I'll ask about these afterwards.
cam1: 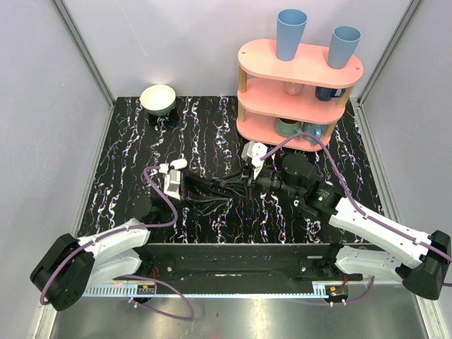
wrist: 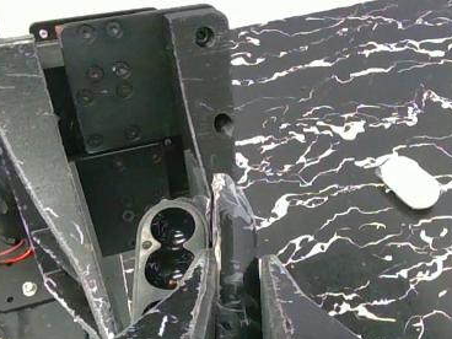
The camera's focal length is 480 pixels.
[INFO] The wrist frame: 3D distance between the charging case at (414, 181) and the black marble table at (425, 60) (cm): 22.8
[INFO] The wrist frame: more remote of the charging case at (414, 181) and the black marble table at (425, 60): black marble table
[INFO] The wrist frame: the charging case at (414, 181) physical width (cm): 4.1
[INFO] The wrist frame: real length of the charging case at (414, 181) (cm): 6.7
